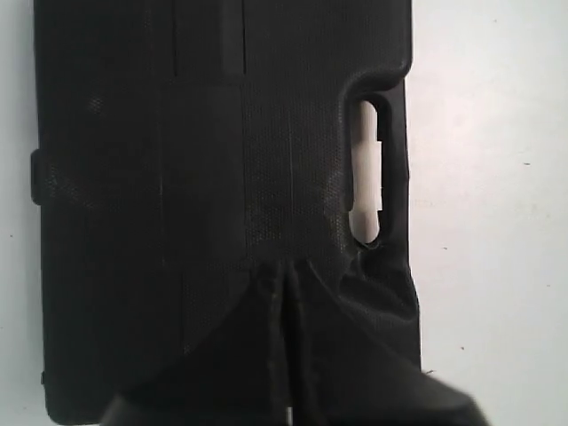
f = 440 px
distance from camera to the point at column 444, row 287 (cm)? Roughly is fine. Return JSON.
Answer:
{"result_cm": 32}
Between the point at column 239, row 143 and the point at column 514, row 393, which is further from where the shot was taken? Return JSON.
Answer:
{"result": "point at column 514, row 393"}
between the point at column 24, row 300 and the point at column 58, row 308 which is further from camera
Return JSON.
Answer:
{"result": "point at column 24, row 300"}
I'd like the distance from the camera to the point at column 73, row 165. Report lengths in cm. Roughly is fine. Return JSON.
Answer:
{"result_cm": 23}
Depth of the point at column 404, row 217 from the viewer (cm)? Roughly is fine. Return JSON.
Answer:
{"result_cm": 26}
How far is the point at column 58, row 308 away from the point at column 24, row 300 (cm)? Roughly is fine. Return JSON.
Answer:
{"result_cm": 8}
